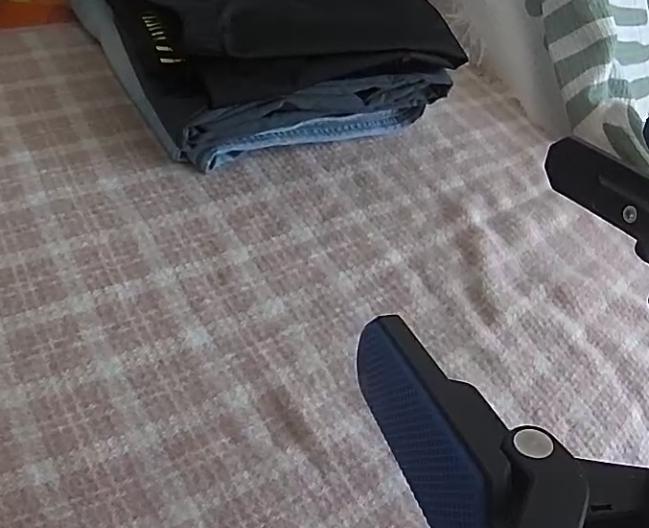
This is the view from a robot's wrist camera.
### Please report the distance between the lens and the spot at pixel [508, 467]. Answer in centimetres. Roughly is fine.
8 centimeters or so.

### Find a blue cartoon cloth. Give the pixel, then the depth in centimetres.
No blue cartoon cloth in view, so I can't say.

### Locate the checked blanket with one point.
[57, 241]

